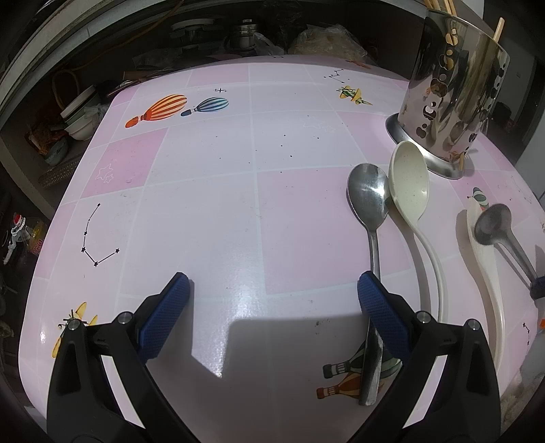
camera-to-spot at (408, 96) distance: 16.5cm
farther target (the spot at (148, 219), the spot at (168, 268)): the spot at (148, 219)
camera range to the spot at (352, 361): 8.5cm
